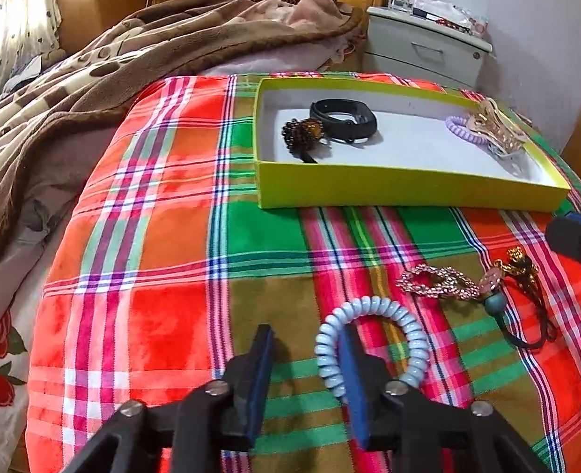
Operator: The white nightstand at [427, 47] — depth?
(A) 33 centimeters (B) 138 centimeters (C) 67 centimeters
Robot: C
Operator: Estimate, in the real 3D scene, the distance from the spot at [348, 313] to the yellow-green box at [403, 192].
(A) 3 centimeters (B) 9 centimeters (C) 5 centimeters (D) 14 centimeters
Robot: B
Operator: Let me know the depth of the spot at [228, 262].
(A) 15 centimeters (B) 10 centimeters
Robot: A
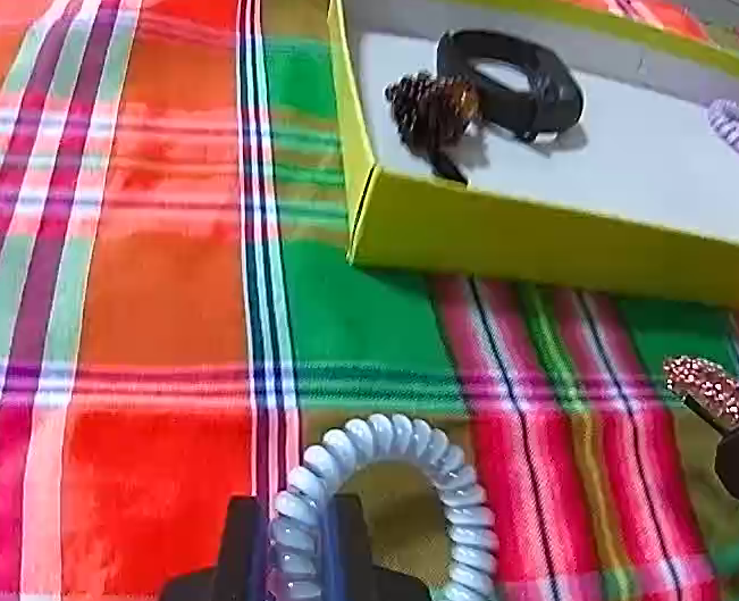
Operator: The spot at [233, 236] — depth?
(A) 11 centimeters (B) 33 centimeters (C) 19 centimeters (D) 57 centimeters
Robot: C
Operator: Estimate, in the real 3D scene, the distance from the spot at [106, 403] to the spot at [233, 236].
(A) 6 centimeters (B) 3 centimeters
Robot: A
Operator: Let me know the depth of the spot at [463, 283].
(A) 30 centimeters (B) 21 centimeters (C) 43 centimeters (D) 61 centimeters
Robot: B
